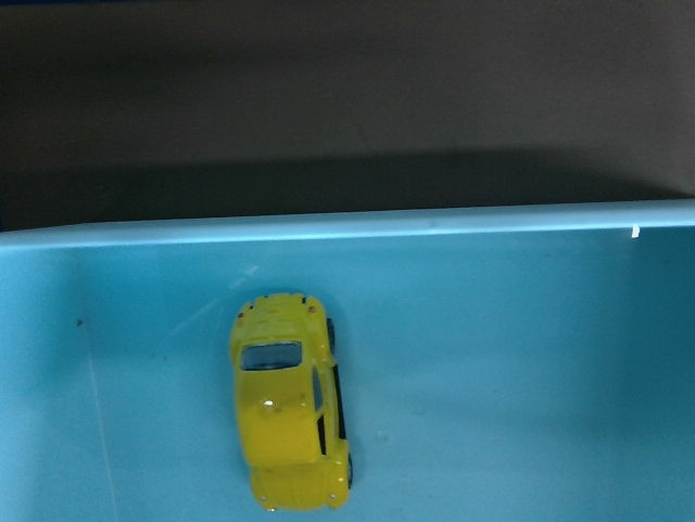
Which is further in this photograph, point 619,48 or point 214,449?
point 214,449

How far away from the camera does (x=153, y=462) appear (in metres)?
0.274

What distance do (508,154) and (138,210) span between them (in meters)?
0.182

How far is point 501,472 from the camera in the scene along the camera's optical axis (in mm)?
257

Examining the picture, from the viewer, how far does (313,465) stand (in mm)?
221

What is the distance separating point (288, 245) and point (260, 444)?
0.302 ft

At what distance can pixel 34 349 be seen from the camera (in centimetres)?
23.7

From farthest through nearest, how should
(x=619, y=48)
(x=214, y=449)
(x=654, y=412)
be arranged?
1. (x=214, y=449)
2. (x=654, y=412)
3. (x=619, y=48)

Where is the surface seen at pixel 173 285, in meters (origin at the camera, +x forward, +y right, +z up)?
(0.255, -0.089, -0.013)

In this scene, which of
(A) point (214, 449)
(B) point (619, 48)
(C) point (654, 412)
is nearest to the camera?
(B) point (619, 48)

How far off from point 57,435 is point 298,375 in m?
0.137

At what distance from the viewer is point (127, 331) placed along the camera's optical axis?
26.1cm

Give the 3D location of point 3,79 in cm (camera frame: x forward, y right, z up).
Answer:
(24.4, -16.9, 8.8)

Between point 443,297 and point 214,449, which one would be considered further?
point 214,449

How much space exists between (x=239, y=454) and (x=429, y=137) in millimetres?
191

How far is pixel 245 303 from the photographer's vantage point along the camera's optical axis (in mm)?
244

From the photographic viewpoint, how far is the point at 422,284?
0.798 ft

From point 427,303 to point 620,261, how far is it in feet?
0.299

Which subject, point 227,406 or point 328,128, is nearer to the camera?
point 328,128

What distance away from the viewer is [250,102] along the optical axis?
0.237 m

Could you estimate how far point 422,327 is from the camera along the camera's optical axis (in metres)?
0.247

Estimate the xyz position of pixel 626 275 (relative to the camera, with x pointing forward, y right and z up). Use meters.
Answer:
(0.234, 0.129, -0.008)
